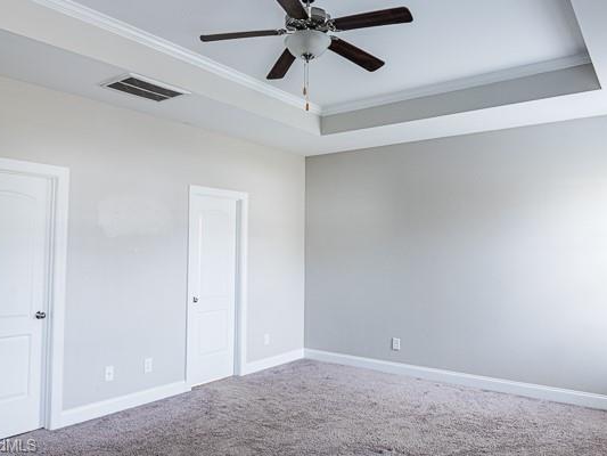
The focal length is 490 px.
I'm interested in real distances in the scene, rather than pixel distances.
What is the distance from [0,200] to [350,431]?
3.06 m

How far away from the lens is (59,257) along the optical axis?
3714 millimetres

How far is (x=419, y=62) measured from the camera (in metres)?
3.90

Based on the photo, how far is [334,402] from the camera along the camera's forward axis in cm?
441

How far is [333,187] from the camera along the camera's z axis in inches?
241

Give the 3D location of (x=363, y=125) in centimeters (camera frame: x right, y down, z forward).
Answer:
(60, -102, 492)

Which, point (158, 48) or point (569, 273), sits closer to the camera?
point (158, 48)

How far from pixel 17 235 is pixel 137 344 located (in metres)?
1.36

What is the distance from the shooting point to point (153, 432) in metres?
3.64

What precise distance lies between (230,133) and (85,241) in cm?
191

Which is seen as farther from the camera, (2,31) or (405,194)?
(405,194)

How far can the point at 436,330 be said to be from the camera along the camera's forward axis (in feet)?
17.2

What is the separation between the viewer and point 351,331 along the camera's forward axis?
584cm

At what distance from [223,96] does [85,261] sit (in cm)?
175

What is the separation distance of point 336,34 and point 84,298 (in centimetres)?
277

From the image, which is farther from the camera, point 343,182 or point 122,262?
point 343,182

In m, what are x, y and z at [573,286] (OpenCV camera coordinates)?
(2.47, 0.54, 4.53)

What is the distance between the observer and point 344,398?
4545mm

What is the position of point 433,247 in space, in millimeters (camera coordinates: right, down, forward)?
(1398, 214, 5307)

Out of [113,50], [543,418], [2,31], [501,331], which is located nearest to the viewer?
[2,31]

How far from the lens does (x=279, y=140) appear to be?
5434 mm

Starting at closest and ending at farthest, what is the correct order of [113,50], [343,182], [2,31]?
[2,31]
[113,50]
[343,182]

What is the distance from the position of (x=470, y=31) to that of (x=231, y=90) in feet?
6.35
